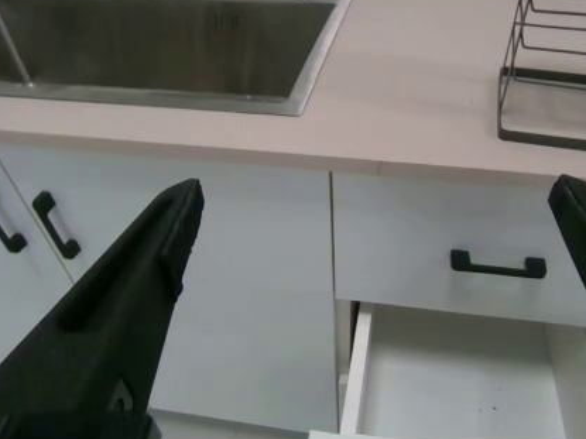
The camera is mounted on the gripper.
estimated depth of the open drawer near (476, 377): 69 cm.
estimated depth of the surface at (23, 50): 99 cm.
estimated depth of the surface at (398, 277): 55 cm.
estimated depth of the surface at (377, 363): 72 cm.
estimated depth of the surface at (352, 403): 55 cm.
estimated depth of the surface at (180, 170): 51 cm.
